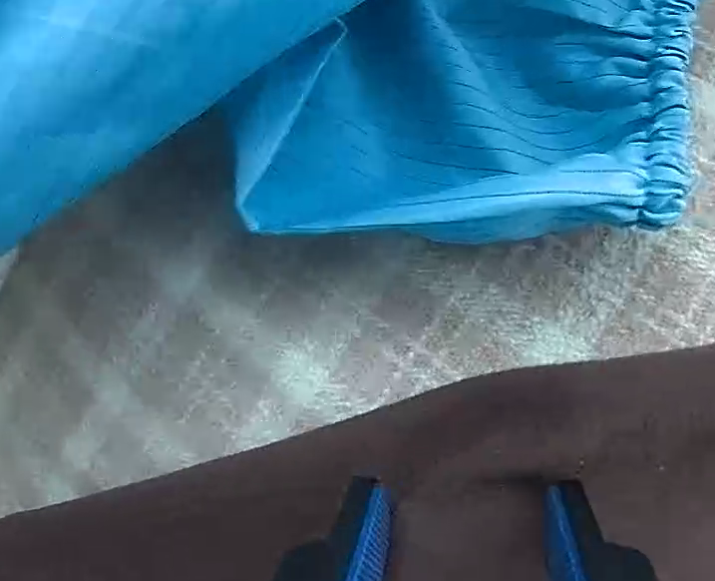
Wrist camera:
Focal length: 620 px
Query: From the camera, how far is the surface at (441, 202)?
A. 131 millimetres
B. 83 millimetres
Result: A
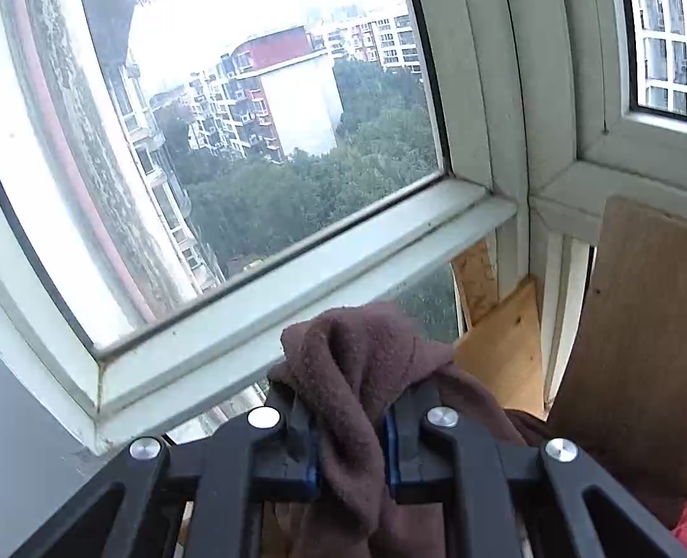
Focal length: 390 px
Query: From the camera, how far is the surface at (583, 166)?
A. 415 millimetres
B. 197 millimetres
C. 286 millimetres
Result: C
